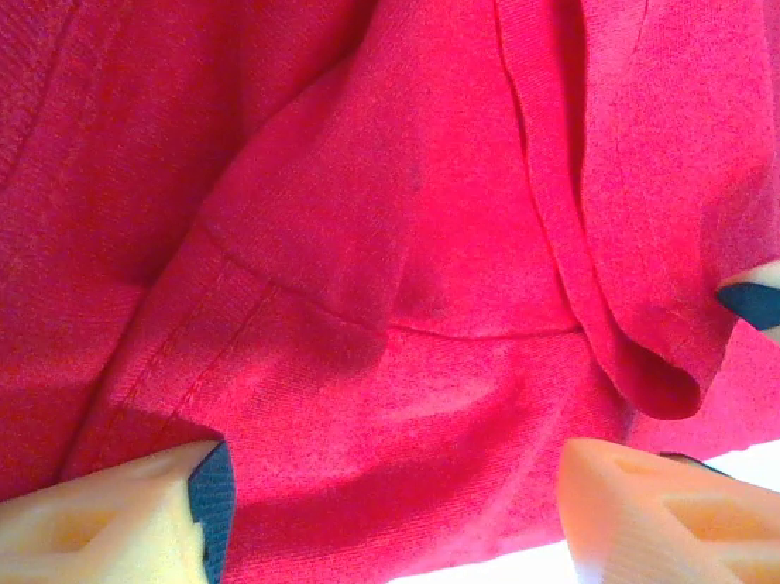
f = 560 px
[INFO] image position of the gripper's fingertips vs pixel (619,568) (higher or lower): higher
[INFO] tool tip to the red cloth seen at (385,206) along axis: 19 mm
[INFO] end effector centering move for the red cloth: 1 mm left and 40 mm up
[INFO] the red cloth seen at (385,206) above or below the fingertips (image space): above
